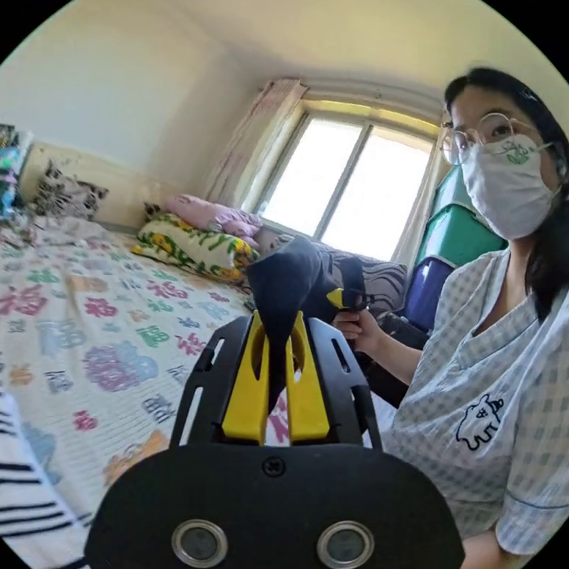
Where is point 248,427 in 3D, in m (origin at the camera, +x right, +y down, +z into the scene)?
(-0.012, 0.047, 0.056)

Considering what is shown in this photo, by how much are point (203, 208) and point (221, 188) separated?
67.6 centimetres

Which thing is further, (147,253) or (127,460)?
(147,253)

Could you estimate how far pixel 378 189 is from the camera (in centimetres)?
154.9

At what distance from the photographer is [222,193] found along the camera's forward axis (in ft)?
6.168

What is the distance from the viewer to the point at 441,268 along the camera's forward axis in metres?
0.757

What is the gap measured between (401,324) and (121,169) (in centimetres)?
226.6

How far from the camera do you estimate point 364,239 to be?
5.207 ft

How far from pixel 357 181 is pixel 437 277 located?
122.9 centimetres

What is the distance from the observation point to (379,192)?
5.064 ft

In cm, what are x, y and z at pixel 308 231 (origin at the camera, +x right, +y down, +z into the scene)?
(21.4, -47.9, 181.4)

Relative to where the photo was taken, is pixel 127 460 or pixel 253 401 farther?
pixel 127 460

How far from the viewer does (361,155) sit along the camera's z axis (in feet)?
5.302

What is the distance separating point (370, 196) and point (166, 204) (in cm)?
173.6

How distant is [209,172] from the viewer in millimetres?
1983

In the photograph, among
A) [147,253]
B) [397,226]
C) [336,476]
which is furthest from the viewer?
[397,226]

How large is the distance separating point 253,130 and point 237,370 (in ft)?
7.699

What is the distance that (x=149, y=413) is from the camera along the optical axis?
0.294m

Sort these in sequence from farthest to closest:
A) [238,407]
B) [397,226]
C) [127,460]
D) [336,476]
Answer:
[397,226], [127,460], [238,407], [336,476]

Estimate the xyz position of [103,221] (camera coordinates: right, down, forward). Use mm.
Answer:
(-1505, -576, 1277)

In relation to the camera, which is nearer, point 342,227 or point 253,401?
point 253,401

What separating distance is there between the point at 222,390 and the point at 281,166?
225.7 centimetres

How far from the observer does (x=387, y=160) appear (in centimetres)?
151.4
